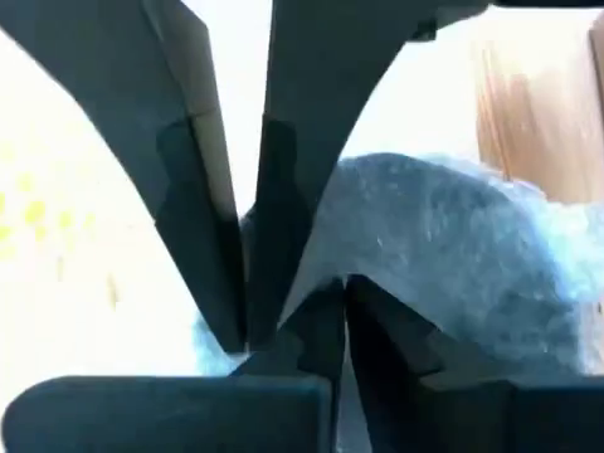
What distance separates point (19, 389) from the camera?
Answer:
17.4 cm.
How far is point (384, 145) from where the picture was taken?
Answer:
17.1 cm.
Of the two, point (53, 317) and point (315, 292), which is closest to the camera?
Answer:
Point (315, 292).
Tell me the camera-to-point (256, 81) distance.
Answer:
17.5 cm.
